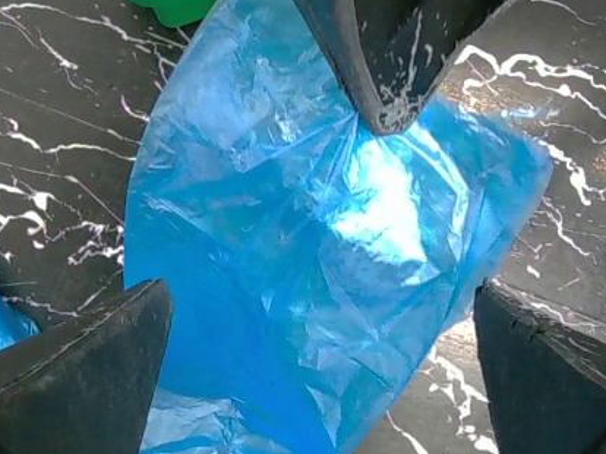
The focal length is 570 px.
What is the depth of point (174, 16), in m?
0.31
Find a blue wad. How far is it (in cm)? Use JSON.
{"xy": [318, 246], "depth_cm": 15.2}
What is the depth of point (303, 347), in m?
0.17
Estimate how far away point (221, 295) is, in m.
0.18
